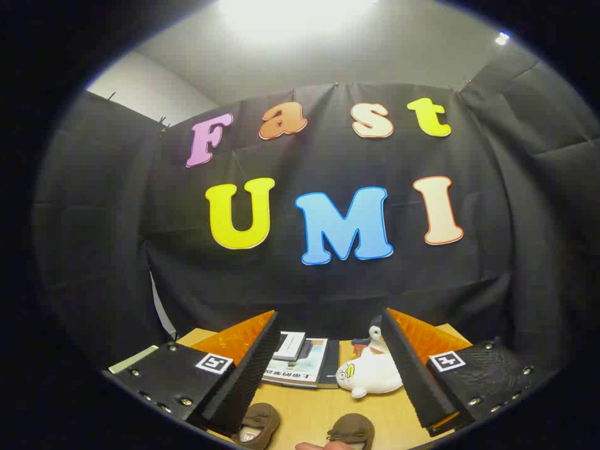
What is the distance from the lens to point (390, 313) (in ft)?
0.415

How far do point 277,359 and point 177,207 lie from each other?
0.910 metres

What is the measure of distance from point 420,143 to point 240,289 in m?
1.026

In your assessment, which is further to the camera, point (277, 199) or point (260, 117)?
point (260, 117)

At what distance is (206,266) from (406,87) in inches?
55.32

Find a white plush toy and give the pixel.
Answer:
(371, 374)

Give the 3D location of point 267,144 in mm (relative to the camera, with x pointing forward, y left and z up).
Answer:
(849, 155, 413)

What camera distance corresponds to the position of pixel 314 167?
778 mm

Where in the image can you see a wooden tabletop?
[314,407]

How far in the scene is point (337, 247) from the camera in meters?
0.723

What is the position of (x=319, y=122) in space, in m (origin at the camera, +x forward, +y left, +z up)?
(0.798, -0.068, 0.521)

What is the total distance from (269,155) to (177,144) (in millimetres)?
708

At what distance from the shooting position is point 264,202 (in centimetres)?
81.6

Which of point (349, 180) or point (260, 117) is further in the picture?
point (260, 117)

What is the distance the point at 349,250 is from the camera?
713mm

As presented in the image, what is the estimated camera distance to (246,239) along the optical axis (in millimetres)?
817

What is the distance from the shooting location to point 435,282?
605 mm

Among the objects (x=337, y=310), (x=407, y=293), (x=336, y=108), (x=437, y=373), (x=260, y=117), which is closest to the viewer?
(x=437, y=373)

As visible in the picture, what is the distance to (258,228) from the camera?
0.809 meters
